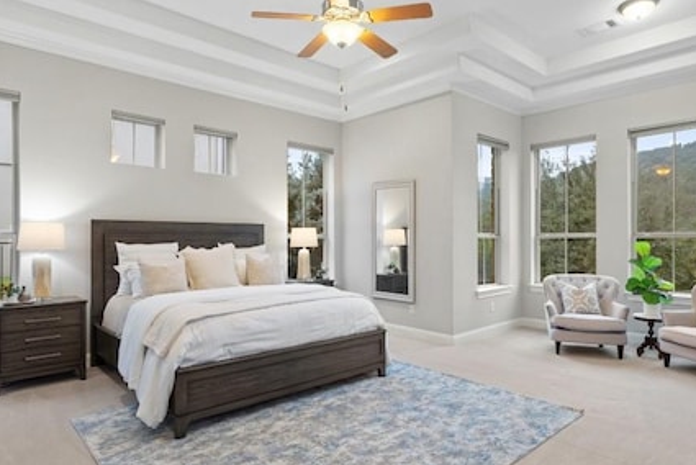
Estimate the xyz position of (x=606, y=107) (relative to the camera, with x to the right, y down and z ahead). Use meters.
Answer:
(3.20, -1.54, 5.98)

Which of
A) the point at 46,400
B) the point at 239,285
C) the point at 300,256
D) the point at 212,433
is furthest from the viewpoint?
the point at 300,256

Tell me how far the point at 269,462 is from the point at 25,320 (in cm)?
259

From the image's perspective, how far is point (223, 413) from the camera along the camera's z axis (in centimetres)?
327

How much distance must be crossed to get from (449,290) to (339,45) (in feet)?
10.5

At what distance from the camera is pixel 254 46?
546 centimetres

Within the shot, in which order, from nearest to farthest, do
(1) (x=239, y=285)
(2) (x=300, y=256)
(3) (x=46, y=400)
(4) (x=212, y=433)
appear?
(4) (x=212, y=433) < (3) (x=46, y=400) < (1) (x=239, y=285) < (2) (x=300, y=256)

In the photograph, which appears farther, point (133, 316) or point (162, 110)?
point (162, 110)

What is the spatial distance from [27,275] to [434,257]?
4262 millimetres

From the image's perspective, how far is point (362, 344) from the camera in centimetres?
411

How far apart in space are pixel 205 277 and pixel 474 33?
3.58 meters

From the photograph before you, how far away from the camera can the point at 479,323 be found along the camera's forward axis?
19.5ft

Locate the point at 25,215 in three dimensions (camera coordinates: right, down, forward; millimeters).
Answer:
(-2965, -153, 4276)

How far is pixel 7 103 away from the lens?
430 centimetres

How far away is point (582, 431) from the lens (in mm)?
3124

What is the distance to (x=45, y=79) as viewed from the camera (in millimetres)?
4426

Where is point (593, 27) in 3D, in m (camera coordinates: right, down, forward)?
(2.54, -2.13, 5.02)

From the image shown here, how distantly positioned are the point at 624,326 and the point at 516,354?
3.71 ft

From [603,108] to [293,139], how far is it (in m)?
3.95

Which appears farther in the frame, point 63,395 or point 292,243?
point 292,243

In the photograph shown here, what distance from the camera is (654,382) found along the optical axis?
420 centimetres

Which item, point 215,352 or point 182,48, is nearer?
point 215,352

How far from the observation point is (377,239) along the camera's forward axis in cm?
641
